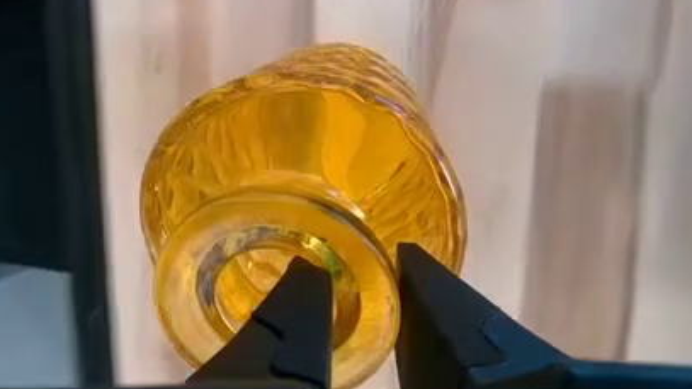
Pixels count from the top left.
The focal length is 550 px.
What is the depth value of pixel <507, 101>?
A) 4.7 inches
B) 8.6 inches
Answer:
B
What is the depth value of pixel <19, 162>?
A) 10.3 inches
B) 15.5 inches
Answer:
B
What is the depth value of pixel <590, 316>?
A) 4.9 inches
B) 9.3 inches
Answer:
B
